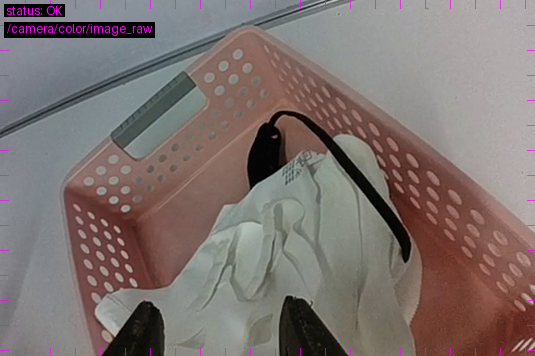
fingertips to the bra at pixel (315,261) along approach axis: 4 centimeters
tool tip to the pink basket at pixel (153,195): 25 centimeters
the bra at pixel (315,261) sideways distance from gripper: Right by 4 centimeters
